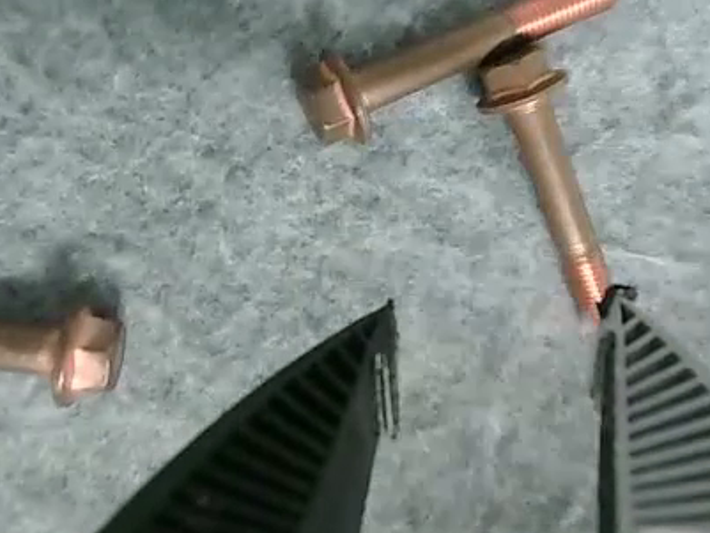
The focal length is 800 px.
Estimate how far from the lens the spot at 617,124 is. 18.1 centimeters
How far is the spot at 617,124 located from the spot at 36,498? 15.0 centimeters
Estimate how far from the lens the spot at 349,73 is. 15.8 centimeters
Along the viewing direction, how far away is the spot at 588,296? 18.3 centimeters
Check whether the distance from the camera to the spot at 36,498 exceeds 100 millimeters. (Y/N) Y
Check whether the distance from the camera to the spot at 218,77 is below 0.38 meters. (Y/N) Y
